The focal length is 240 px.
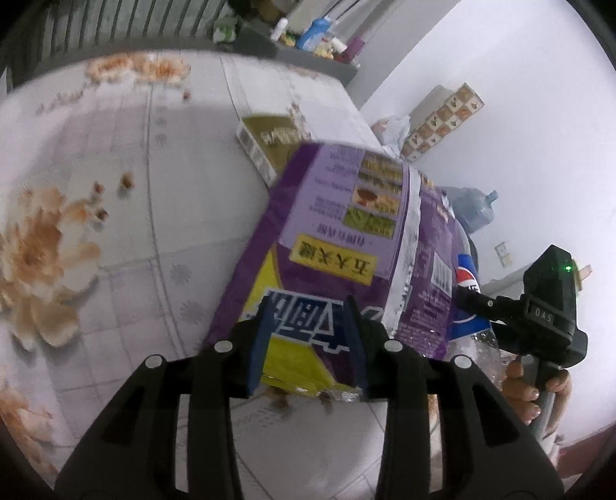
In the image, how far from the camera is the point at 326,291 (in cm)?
13.1

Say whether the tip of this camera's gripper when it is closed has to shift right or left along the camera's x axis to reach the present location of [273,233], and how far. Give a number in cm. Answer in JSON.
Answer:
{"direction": "left", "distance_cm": 2.3}

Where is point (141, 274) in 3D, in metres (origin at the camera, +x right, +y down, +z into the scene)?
(-0.102, 0.018, 0.116)

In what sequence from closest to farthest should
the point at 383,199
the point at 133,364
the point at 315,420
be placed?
the point at 133,364 < the point at 315,420 < the point at 383,199

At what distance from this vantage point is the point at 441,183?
1.466 meters

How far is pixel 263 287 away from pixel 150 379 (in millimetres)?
85

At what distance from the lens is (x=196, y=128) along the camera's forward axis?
0.187 m

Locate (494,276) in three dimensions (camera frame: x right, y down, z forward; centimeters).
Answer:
(132.5, 23.0, 130.7)

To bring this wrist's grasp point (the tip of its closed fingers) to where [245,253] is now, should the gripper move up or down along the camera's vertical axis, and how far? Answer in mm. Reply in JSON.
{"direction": "up", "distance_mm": 29}

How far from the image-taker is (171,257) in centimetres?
13.2

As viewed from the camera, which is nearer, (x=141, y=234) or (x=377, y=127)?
(x=141, y=234)

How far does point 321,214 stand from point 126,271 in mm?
131

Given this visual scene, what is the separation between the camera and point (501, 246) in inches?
48.27

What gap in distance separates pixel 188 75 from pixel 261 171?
0.193m

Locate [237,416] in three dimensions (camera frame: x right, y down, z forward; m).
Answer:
(-0.042, 0.100, 0.105)

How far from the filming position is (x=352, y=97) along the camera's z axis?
119.2 cm

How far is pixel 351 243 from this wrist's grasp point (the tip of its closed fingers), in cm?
4.6

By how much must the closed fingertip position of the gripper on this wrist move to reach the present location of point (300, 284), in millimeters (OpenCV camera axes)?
(-5, -12, 2)

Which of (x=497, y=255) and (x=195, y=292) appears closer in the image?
(x=195, y=292)

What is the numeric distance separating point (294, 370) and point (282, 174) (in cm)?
13.9

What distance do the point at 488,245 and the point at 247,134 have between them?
1.719 metres

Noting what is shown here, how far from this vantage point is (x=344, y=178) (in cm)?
16.7

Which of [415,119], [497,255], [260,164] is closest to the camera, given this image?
[260,164]

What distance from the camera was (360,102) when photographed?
3.844 feet

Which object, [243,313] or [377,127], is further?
[377,127]

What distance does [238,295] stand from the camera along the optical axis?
0.132 meters
